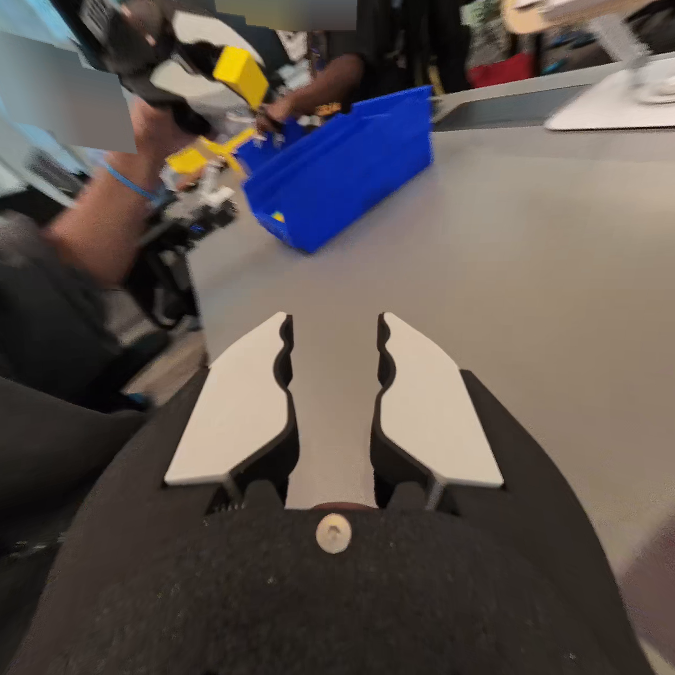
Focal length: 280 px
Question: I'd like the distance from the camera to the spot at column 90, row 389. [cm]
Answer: 39.3 cm or so.

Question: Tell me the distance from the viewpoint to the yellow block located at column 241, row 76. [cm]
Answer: The depth is 25.3 cm.

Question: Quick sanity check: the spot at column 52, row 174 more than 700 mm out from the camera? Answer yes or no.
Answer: yes

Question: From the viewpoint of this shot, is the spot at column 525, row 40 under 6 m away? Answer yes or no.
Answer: yes

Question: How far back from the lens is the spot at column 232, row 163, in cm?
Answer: The camera is 150.4 cm from the spot at column 232, row 163.

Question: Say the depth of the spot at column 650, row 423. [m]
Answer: Around 0.154 m.

